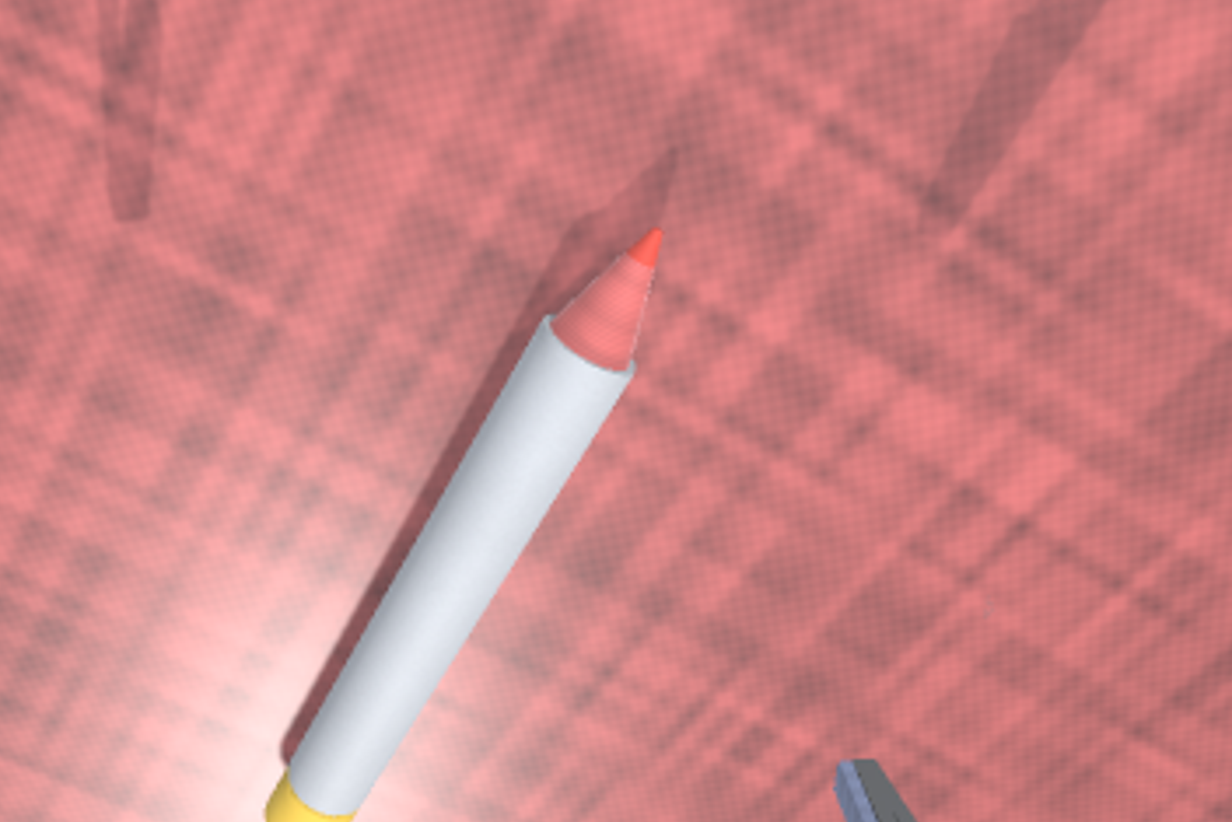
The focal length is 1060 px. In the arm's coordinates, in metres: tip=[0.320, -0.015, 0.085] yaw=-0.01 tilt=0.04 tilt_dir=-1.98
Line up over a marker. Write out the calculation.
Marker: at (467, 550)
Spot straight below the gripper: (428, 595)
Error right in the image ~ 0.006 m
Error up in the image ~ 0.007 m
Image right, in the arm's axes = (cos(yaw), sin(yaw)) = (cos(-0.01), sin(-0.01)) = (1.000, -0.010)
Image up, in the arm's axes = (-sin(yaw), cos(yaw)) = (0.010, 1.000)
Move = error right * image right + error up * image up = 0.006 * (1.000, -0.010) + 0.007 * (0.010, 1.000) = (0.006, 0.007) m
New position = tip + move = (0.320, -0.015) + (0.006, 0.007) = (0.326, -0.008) m
Length of the move = sqrt(0.006**2 + 0.007**2) = 0.009 m
Lined up before the move (within 0.02 m)? 0.009 < 0.02, so yes
